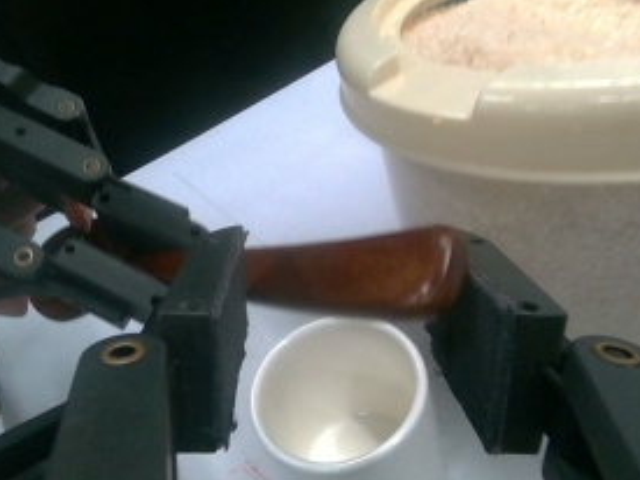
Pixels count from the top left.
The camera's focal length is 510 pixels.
Checking the spoon handle seen at column 347, row 271 against the small white cup seen at column 347, row 418, the one with less depth is the spoon handle.
The depth of point column 559, row 99 is 12.8 cm.
Between point column 499, row 57 and point column 73, row 50, the object deeper in the scene is point column 73, row 50.
